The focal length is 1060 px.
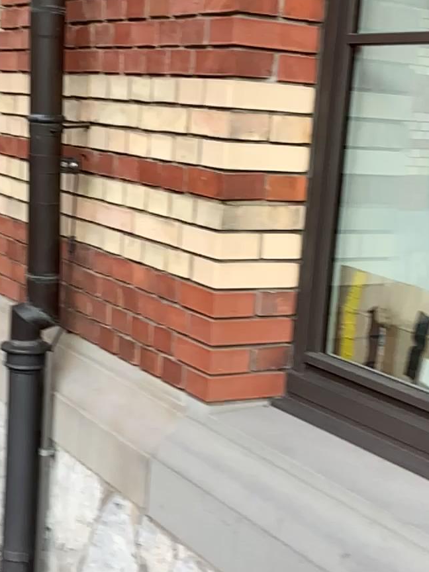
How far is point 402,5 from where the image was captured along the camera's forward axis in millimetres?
2716

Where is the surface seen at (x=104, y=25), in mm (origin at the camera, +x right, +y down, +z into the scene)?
(-302, -718, 2919)

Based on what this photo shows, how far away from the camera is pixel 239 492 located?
2294 millimetres

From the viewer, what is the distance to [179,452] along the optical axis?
2.53m

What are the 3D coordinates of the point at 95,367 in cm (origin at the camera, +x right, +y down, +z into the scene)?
(-34, 23, 301)

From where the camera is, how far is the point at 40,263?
3039 mm

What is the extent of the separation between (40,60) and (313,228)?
96cm

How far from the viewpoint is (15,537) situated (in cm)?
317

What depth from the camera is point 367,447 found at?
7.67 feet

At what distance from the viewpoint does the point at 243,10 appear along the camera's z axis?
8.16 feet

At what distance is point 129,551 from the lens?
2702mm

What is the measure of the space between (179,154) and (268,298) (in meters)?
0.43

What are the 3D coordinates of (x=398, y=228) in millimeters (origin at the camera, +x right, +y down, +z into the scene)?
(495, -153, 2849)

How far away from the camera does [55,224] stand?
313 centimetres
